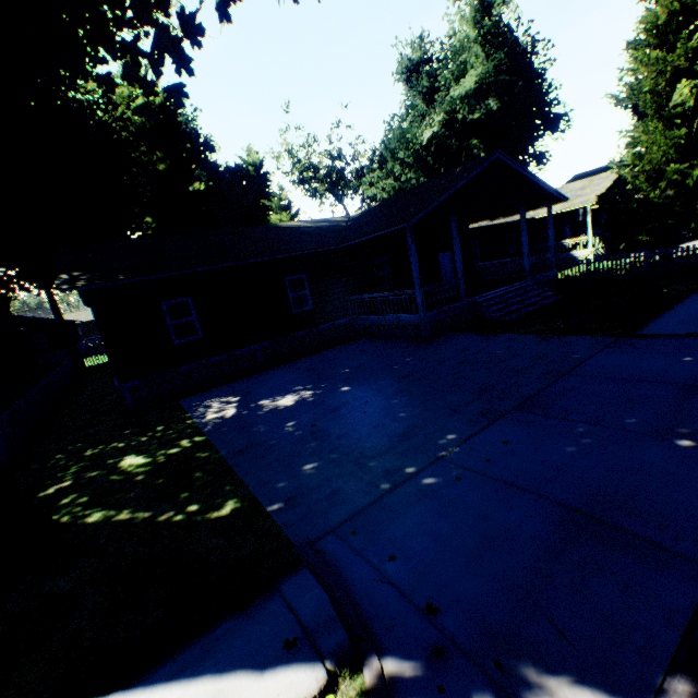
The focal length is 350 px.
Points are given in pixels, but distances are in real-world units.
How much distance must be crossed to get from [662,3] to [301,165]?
156ft

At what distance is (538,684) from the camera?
2.58 meters

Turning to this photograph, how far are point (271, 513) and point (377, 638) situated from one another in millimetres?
2584

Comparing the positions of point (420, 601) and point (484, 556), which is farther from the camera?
point (484, 556)

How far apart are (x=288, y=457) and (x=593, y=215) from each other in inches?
2302

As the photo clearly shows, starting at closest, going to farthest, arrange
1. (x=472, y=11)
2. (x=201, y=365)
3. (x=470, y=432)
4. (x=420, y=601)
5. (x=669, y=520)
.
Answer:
(x=420, y=601) < (x=669, y=520) < (x=470, y=432) < (x=201, y=365) < (x=472, y=11)

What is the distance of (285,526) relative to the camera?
491cm

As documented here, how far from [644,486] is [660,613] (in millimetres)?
1703

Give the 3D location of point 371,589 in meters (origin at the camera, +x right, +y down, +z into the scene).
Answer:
(0.23, 2.48, 3.60)

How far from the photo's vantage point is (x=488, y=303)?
14594mm

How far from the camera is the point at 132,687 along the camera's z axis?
3098 millimetres

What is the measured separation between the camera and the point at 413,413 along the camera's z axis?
7.58m

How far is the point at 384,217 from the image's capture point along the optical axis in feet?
49.1

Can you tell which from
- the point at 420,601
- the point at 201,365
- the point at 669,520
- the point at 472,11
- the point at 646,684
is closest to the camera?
the point at 646,684

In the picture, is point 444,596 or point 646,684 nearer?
point 646,684

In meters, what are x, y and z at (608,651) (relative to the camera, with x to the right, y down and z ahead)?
(2.00, 2.33, 2.69)

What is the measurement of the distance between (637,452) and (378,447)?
3819 millimetres

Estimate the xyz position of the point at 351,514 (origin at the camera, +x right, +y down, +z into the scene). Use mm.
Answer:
(38, 2293, 4844)

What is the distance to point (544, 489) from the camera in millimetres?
4461

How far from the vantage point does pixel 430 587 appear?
137 inches

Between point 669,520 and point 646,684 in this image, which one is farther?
point 669,520

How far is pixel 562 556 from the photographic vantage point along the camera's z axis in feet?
11.5

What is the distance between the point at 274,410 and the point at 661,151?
21.6m
